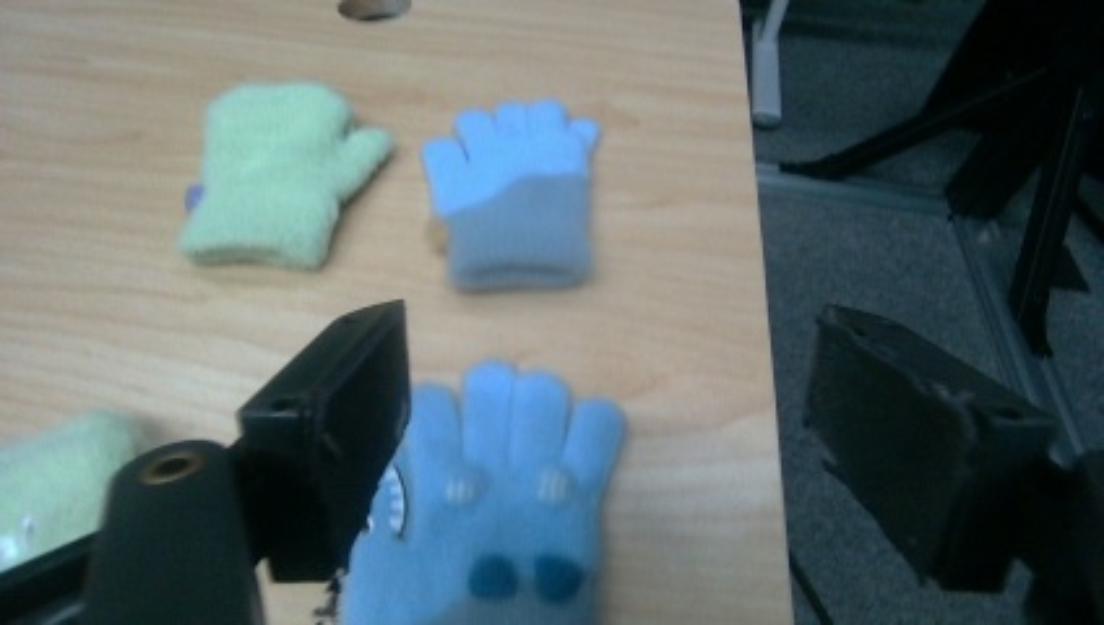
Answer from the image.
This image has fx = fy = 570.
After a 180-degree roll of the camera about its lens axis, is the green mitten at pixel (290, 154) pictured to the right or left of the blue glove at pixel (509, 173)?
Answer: right
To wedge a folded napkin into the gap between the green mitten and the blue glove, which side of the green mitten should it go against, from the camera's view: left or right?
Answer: right
